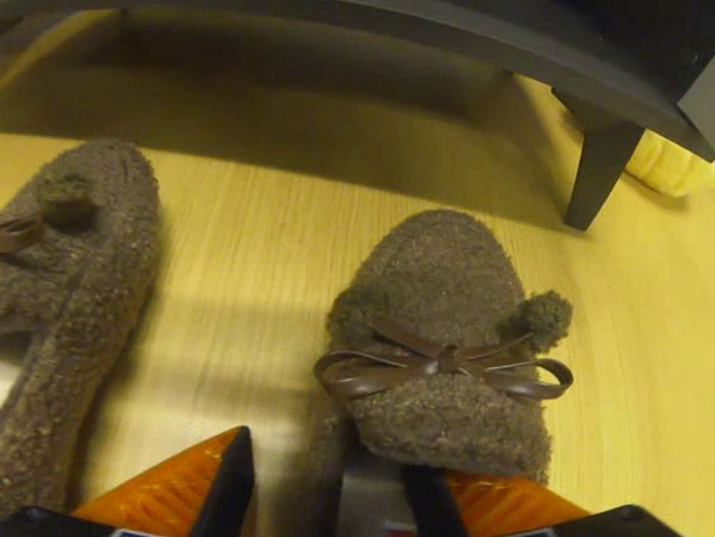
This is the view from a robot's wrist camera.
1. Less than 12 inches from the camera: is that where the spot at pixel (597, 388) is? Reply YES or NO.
YES
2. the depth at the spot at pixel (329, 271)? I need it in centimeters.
about 20.1 centimeters
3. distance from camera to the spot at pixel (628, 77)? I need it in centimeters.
about 17.4 centimeters
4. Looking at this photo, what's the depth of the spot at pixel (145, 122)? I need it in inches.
about 9.1 inches
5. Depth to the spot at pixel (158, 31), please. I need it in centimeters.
about 31.4 centimeters
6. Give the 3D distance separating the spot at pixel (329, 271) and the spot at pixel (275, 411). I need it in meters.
about 0.081 meters
